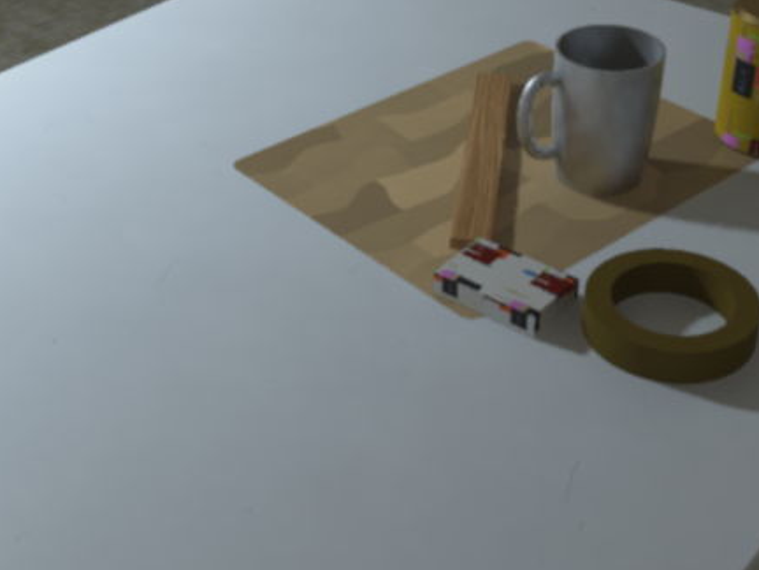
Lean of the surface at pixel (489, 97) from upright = 90 degrees
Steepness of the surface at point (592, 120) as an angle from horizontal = 88 degrees
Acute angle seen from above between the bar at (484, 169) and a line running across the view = 82 degrees
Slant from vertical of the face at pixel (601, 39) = 0 degrees
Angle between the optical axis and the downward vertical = 54 degrees
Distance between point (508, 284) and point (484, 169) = 156 mm
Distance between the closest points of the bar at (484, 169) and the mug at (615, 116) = 26 mm
